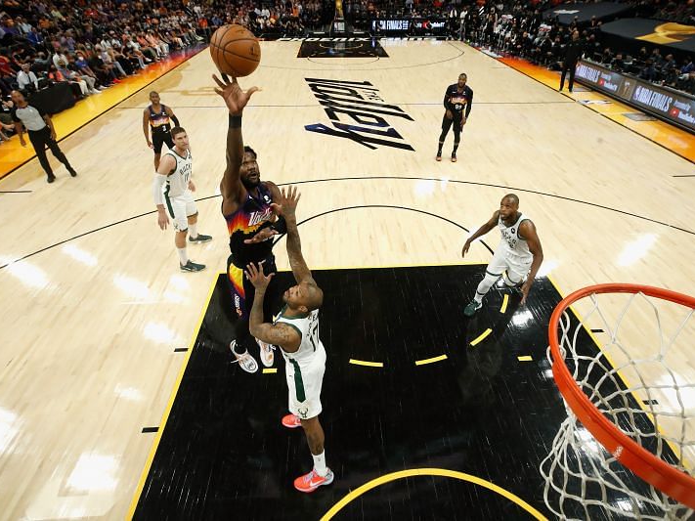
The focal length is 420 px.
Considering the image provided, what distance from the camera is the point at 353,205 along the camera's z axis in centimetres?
691

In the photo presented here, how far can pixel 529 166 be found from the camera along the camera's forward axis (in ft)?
27.1

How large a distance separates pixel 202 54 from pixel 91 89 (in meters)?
7.75

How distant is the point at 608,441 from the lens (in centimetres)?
201

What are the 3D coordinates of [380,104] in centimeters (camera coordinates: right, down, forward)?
(96, -446, 1202)

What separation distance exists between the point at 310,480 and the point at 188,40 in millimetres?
23713

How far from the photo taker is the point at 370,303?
4813 millimetres

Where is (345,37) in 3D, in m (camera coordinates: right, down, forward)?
(-0.09, -12.20, 23.16)

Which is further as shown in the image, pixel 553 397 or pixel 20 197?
pixel 20 197

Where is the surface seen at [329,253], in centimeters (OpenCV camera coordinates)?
(-23, -9, 570)

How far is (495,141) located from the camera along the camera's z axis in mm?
9493

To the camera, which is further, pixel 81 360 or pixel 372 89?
pixel 372 89

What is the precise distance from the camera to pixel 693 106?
382 inches

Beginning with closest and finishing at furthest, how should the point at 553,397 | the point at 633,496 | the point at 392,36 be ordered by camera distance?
the point at 633,496
the point at 553,397
the point at 392,36

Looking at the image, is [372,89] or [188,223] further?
[372,89]

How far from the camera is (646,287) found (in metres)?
2.83

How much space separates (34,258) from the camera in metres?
5.73

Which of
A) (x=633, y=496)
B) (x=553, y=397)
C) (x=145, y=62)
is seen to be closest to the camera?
(x=633, y=496)

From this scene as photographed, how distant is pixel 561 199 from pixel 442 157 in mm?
2552

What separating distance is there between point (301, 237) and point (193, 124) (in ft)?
20.4

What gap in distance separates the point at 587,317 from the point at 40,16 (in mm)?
20416

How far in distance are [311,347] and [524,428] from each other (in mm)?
2060

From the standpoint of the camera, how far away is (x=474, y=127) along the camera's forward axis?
10284 millimetres
